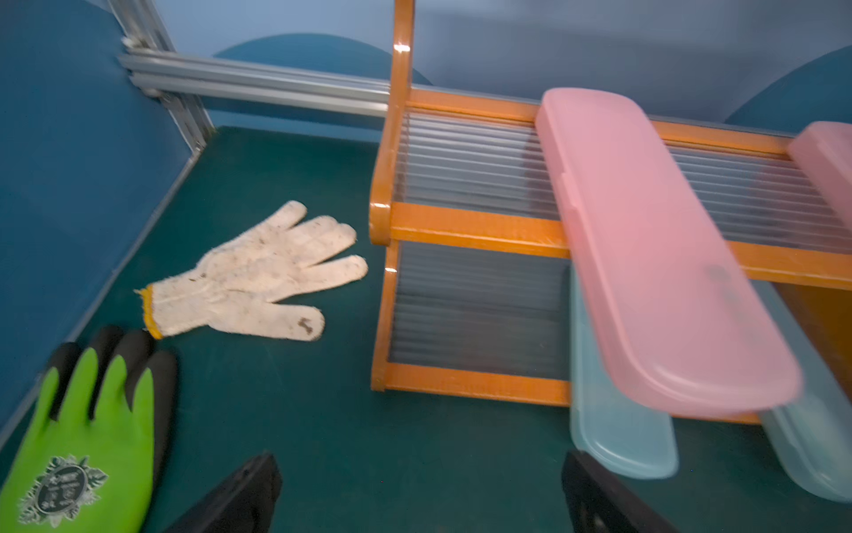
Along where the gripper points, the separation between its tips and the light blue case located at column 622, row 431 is 0.09 m.
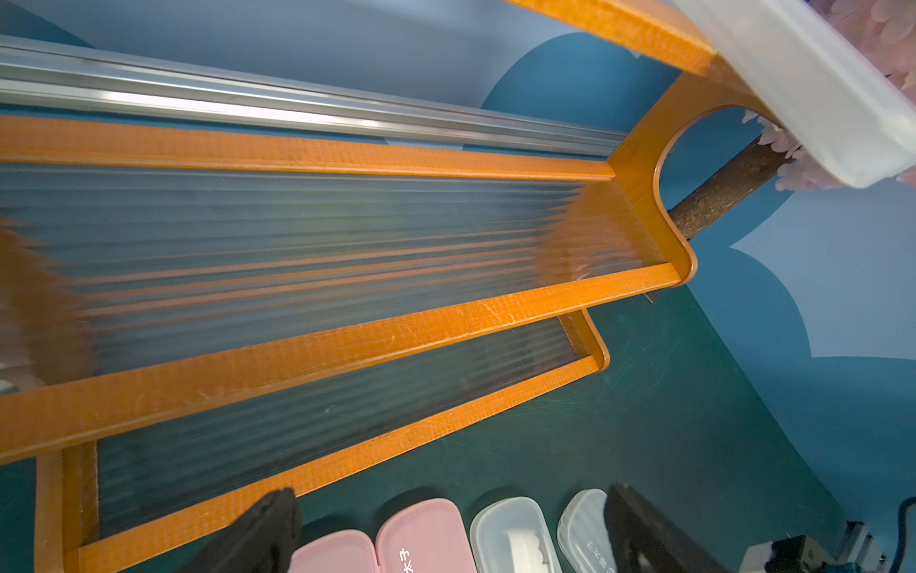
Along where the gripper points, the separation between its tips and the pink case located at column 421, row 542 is 0.09 m.
